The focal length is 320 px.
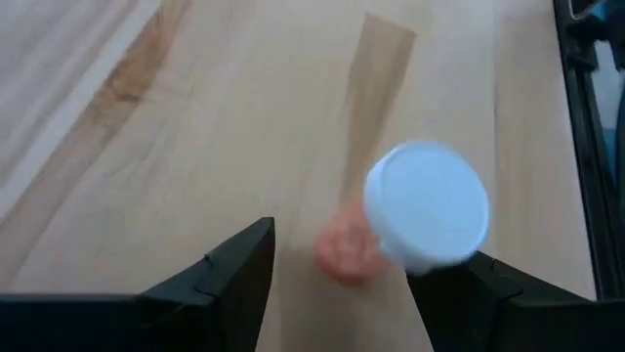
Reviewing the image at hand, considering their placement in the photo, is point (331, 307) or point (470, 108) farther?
point (470, 108)

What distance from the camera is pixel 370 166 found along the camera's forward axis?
139 mm

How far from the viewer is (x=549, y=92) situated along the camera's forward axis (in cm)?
19.5

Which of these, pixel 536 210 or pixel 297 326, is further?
pixel 536 210

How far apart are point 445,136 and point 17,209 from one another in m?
0.17

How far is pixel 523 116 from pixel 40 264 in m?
0.23

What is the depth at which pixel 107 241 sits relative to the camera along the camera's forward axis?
10.2cm

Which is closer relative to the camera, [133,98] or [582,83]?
[133,98]

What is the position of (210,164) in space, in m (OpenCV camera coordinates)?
(-0.040, -0.005, 0.121)

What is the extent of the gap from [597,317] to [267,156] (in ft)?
0.35

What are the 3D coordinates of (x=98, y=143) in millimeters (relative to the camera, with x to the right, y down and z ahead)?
(-78, -13, 114)

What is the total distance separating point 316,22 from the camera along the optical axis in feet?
0.55

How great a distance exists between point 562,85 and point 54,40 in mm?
273

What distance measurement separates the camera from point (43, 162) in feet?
0.35

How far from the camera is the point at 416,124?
0.15m

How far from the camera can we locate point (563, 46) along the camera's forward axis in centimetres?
21.4

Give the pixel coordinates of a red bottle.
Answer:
(410, 220)

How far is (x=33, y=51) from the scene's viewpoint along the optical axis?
12.1cm
